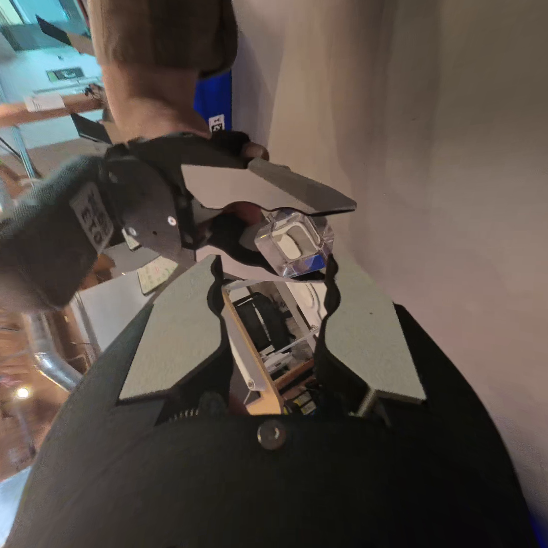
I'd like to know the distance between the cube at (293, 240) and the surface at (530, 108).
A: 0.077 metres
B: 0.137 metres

B

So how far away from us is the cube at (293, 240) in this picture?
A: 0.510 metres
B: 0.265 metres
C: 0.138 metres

C

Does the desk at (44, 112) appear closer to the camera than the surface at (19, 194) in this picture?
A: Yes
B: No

A

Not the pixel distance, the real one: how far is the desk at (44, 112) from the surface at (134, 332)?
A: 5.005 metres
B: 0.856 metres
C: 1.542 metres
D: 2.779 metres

A

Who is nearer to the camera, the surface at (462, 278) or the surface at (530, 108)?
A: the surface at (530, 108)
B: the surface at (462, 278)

A

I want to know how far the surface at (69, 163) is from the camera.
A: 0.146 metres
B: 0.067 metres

A

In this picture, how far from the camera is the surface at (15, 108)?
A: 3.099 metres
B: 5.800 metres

A

